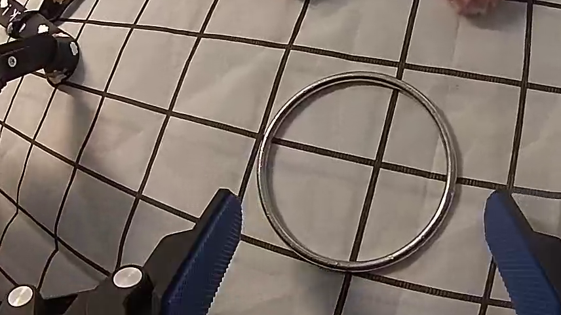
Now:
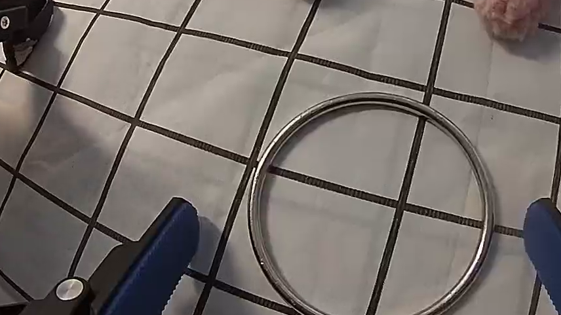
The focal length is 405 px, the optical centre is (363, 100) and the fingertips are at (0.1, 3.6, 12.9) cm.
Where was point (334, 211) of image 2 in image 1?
[324, 171]
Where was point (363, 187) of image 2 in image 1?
[347, 150]
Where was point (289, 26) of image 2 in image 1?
[285, 22]
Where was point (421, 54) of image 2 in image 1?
[395, 35]
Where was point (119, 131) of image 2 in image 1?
[157, 121]
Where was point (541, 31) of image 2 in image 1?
[504, 2]
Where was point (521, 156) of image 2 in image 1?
[483, 117]
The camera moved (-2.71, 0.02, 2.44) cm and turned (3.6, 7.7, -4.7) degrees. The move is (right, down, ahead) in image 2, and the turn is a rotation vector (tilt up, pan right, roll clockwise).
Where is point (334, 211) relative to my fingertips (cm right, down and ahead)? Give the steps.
Match in image 1: (324, 171)
Lens distortion: small
Without the rotation = (324, 171) rotated by (-3.6, -7.7, 4.7) degrees = (260, 194)
Shift in x = 260 - 334 = -74 px
Pixels from centre = 260 - 363 = -103 px
Depth = (focal length · move right - pixels from centre · move ahead) / shift = (405 · (-2.71) - (-103) · 2.44) / (-74) = (-1097.55 - (-251.32)) / (-74) = -846.23 / (-74) = 11.4 cm
Right of the camera = (x - centre x) · depth / focal length = (334 - 363) · 11.4 / 405 = -0.8 cm
Down from the camera = (y - centre y) · depth / focal length = (211 - 100) · 11.4 / 405 = 3.1 cm
Offset = (right, down, depth) - fingertips = (-0.8, 3.1, 11.4) - (0.1, 3.6, 12.9) = (-0.9, -0.5, -1.5) cm
Between the fingers? yes
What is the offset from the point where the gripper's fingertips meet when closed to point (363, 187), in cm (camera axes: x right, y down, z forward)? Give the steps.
Match in image 1: (347, 150)
Lens distortion: small
Without the rotation = (347, 150) rotated by (-3.6, -7.7, 4.7) degrees = (286, 173)
Shift in x = 286 - 363 = -77 px
Pixels from centre = 286 - 363 = -77 px
Depth = (focal length · move right - pixels from centre · move ahead) / shift = (405 · (-2.71) - (-77) · 2.44) / (-77) = (-1097.55 - (-187.88)) / (-77) = -909.67 / (-77) = 11.8 cm
Right of the camera = (x - centre x) · depth / focal length = (363 - 363) · 11.8 / 405 = 0.0 cm
Down from the camera = (y - centre y) · depth / focal length = (187 - 100) · 11.8 / 405 = 2.5 cm
Offset = (right, down, depth) - fingertips = (0.0, 2.5, 11.8) - (0.1, 3.6, 12.9) = (-0.1, -1.1, -1.1) cm
Between the fingers? maybe
